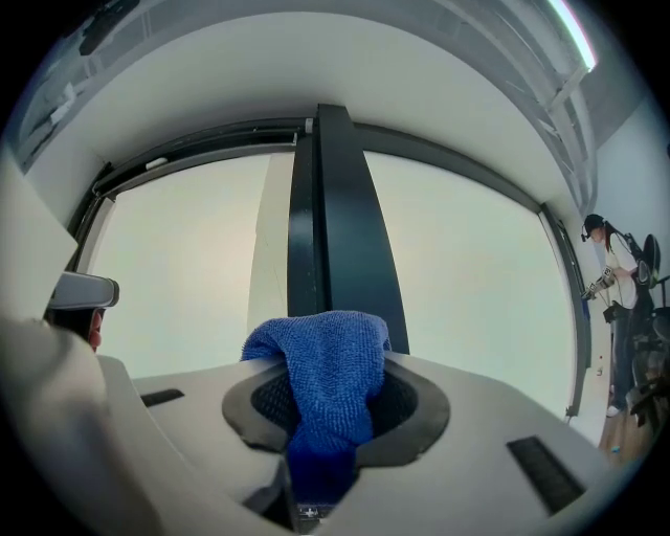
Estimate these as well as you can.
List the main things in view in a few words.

Blue cloth, gripper, windows, dark frame, person, strip light

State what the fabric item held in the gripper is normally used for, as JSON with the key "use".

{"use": "wiping and cleaning surfaces"}

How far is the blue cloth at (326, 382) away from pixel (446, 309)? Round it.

Approximately 32 centimetres.

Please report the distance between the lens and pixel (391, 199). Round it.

The depth is 37 centimetres.

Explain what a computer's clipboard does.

It temporarily holds copied or cut data so that it can be pasted elsewhere.

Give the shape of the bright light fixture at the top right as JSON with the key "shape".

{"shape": "long thin strip"}

